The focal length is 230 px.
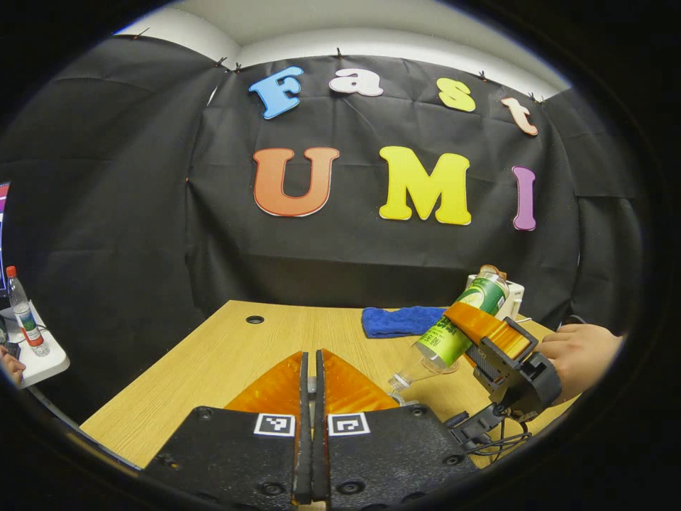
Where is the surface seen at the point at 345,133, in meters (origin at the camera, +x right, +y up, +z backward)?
(0.033, 0.519, -0.738)

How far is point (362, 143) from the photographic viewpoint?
0.729 meters

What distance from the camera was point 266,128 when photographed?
2.444 feet

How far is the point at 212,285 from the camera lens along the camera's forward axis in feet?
2.386

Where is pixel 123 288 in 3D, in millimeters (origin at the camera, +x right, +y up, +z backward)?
(-639, -111, -434)

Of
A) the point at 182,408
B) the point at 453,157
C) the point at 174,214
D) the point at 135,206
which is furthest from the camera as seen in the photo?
the point at 453,157

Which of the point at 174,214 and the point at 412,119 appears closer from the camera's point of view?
the point at 174,214

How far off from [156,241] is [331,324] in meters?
0.636

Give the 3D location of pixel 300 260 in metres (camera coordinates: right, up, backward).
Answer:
(-0.128, -0.019, -0.718)

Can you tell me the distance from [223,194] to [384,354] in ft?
2.479

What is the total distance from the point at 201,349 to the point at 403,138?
954mm

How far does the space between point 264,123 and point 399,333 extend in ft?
3.215

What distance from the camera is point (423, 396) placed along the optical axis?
0.303 meters

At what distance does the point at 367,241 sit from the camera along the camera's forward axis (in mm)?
720

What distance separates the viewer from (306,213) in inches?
28.42

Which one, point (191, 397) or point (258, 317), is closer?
point (191, 397)

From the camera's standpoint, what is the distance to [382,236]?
28.38 inches

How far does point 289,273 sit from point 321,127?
637mm

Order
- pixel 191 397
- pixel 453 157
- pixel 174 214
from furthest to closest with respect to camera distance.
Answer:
pixel 453 157
pixel 174 214
pixel 191 397

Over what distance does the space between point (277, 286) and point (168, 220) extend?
1.540 feet

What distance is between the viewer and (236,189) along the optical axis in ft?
2.346

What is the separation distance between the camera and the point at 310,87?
0.736 metres

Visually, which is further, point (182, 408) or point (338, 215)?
point (338, 215)
